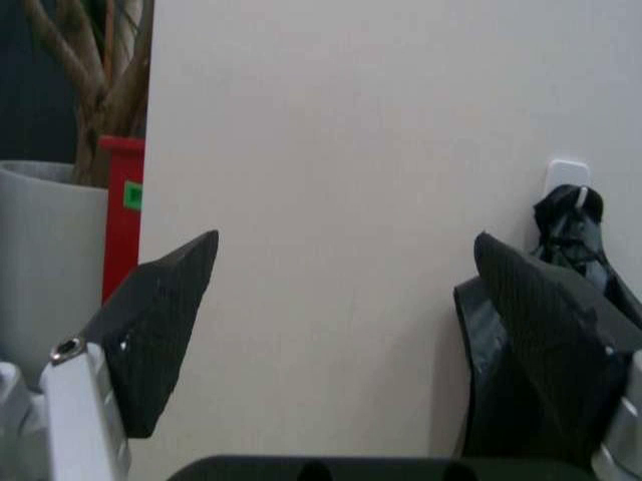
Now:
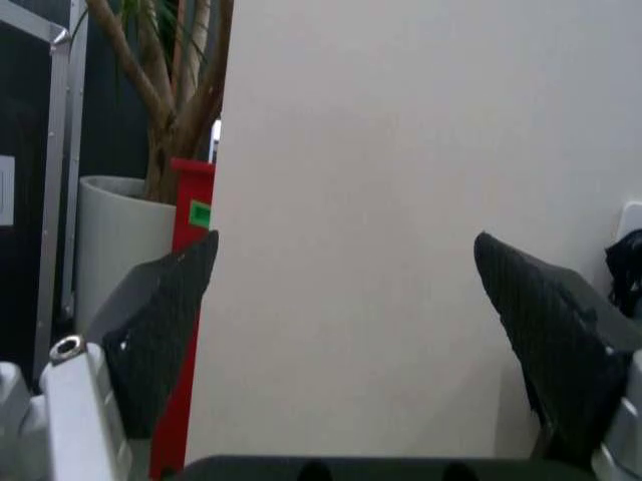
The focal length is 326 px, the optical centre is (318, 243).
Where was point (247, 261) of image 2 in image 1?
[185, 240]
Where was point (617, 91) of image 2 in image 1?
[540, 54]
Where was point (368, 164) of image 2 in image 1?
[309, 132]
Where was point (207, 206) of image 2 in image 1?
[140, 187]
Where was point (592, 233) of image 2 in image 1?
[522, 192]
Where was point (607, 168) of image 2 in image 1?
[534, 129]
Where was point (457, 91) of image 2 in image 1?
[396, 54]
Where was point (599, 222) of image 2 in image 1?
[528, 181]
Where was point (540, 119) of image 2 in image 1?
[474, 82]
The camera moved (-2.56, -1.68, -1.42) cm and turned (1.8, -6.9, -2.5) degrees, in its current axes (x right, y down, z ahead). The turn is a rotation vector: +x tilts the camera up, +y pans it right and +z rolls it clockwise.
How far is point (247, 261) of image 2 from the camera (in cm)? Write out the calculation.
Match in image 1: (185, 240)
Lens distortion: small
Corrected for the turn = (185, 240) rotated by (-1.8, 6.9, 2.5) degrees = (229, 245)
Shift in x = 229 - 247 = -18 px
Pixels from centre = 229 - 318 = -89 px
Depth = (focal length * move right - pixels from centre * move ahead) / shift = (326 * (-2.56) - (-89) * (-1.42)) / (-18) = (-834.56 - 126.38) / (-18) = -960.94 / (-18) = 53.4 cm
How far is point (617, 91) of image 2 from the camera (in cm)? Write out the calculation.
Match in image 1: (540, 54)
Lens distortion: small, but non-square pixels can throw off triangulation
Estimated depth: about 41.1 cm
